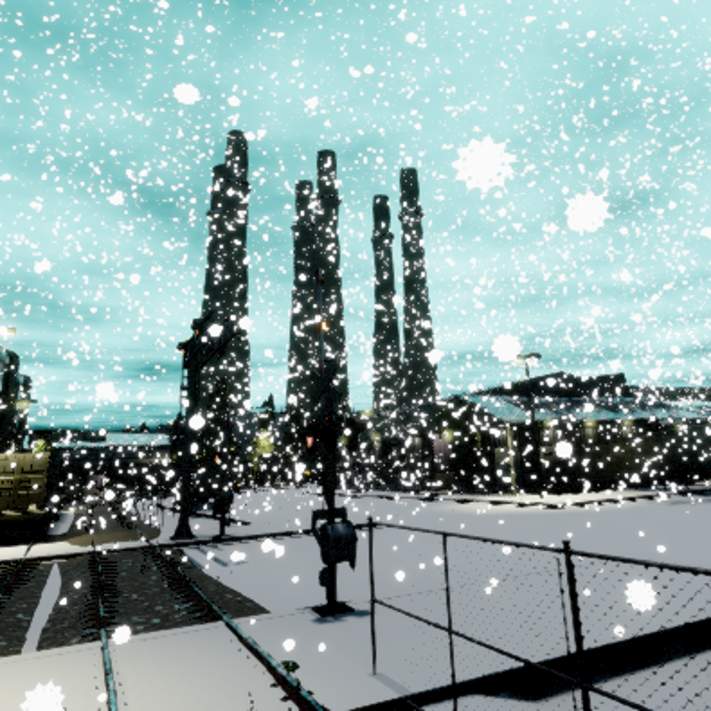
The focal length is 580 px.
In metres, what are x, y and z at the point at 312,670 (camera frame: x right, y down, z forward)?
(-0.55, 4.45, 8.98)

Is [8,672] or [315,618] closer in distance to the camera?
[8,672]

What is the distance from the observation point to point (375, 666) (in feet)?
28.2

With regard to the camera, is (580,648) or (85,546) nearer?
(580,648)

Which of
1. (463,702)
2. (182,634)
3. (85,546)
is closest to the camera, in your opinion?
(463,702)

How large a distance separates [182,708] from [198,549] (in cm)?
1869

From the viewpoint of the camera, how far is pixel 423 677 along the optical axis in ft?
27.4

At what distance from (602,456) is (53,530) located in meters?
38.1

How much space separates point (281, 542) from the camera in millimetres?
26530

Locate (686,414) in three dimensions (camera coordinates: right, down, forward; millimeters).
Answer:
(31460, 5482, 53008)

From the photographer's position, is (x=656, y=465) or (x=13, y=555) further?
(x=656, y=465)

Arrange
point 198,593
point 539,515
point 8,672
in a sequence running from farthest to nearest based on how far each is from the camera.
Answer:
1. point 539,515
2. point 198,593
3. point 8,672

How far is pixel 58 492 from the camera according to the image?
4277 centimetres

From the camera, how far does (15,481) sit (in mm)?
30262

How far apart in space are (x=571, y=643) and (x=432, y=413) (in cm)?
4499

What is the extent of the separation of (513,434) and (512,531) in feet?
88.2

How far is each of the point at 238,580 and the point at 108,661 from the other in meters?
8.70

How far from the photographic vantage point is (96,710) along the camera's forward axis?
321 inches

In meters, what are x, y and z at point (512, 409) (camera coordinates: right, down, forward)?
(13.10, 4.26, 47.33)

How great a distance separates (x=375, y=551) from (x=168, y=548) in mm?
9505

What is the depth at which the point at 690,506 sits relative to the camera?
31.4 metres

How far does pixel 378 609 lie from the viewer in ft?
40.4

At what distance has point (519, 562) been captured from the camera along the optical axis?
18.0 metres
